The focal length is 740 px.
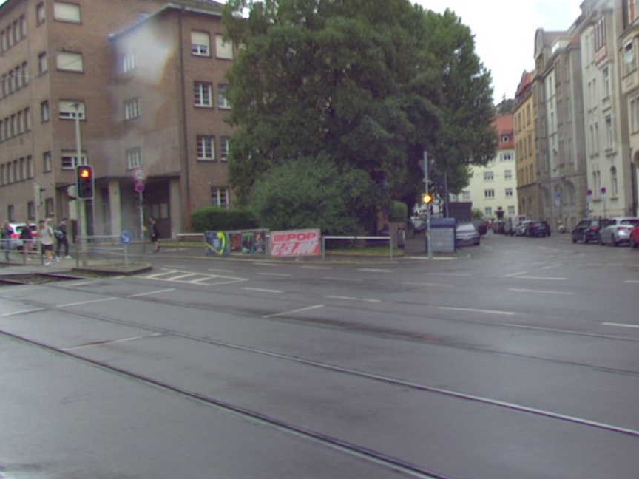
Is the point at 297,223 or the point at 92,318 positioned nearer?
the point at 92,318

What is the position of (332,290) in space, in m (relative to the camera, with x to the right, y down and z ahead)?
(0.30, 0.98, 14.80)

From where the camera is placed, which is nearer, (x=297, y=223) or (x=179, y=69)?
(x=297, y=223)

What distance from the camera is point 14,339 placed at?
10.5 meters

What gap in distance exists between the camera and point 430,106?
36.1 m

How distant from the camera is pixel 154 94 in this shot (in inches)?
1985

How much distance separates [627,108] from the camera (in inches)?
1865

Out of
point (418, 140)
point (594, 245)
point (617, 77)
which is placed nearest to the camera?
point (418, 140)

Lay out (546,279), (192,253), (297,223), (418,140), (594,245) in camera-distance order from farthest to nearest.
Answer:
(594,245) > (418,140) > (192,253) > (297,223) > (546,279)

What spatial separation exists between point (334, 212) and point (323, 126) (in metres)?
6.67

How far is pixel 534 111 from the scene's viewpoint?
74547 mm

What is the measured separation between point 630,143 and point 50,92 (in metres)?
38.5

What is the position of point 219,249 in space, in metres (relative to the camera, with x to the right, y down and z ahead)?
(-3.84, 0.36, 29.93)

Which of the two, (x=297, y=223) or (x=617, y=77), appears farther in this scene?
(x=617, y=77)

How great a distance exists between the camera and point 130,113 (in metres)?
54.5

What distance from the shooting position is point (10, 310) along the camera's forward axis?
14.0 meters

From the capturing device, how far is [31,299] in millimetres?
15782

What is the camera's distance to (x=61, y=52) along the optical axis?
53304 millimetres

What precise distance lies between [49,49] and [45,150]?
668 centimetres

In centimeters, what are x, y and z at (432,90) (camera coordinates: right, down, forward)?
(583, -746, 3741)

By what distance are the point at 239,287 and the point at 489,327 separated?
8.26m

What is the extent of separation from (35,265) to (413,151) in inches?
706

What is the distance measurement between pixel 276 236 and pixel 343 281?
11.4 meters
